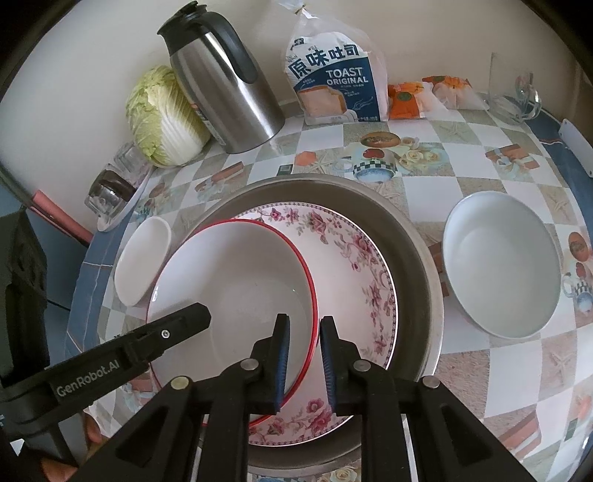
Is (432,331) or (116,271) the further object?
(116,271)

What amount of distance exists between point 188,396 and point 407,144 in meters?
0.318

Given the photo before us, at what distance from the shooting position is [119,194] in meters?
0.400

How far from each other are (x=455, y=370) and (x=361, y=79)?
12.94 inches

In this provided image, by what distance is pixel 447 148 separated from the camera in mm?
220

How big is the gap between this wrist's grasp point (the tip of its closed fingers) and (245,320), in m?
0.047

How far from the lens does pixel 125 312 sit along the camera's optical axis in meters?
0.285

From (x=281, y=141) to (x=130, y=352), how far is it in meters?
0.337

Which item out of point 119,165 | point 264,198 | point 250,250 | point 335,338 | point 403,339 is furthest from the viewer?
point 119,165

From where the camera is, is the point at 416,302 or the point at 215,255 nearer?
the point at 416,302

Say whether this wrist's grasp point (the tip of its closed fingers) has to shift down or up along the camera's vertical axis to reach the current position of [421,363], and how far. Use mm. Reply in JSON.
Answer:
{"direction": "down", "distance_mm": 19}

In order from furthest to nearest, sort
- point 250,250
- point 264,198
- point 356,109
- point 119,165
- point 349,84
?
point 119,165 → point 356,109 → point 349,84 → point 264,198 → point 250,250

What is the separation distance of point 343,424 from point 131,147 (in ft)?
2.211

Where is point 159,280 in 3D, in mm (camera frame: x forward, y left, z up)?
(133, 95, -13)

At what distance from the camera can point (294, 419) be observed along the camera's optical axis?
121mm

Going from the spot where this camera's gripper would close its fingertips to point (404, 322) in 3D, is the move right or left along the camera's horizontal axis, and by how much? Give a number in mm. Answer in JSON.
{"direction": "right", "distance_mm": 59}

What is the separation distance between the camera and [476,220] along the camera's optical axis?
142 millimetres

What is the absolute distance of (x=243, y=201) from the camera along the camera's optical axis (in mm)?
203

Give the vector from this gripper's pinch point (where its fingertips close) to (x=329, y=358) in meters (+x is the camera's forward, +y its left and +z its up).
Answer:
(-0.047, -0.010, -0.001)

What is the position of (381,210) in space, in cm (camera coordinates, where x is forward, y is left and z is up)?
(15.2, -5.8, 3.6)

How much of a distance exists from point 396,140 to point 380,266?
0.210 m

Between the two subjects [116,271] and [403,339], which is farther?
[116,271]

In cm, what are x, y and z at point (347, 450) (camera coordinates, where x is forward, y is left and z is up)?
(9.1, -2.6, -10.3)

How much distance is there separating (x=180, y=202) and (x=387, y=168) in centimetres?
32.3

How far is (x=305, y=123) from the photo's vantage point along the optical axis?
32.5cm

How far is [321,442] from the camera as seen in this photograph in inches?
3.89

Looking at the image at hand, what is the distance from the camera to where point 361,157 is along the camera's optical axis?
25.3cm
